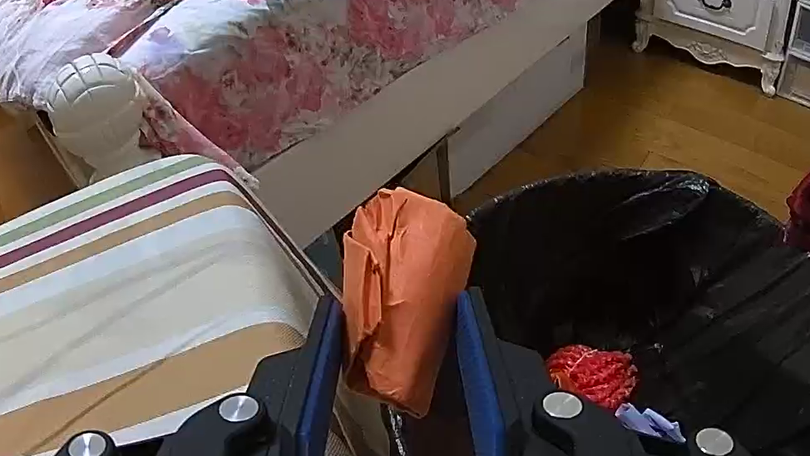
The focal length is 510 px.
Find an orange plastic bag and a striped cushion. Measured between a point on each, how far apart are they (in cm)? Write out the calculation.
Orange plastic bag: pixel (404, 291), depth ≈ 11.6 cm
Striped cushion: pixel (59, 291), depth ≈ 19.5 cm
Offset in the image plane ≈ 16.1 cm
Depth offset = 19.5 - 11.6 = 7.9 cm
Total distance = √(offset in the image plane² + depth offset²) = √(16.1² + 7.9²) = 17.9 cm
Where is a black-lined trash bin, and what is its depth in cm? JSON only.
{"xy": [766, 291], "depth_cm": 25.6}
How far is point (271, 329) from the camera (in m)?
0.177
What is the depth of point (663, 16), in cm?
146.6
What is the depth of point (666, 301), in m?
0.320
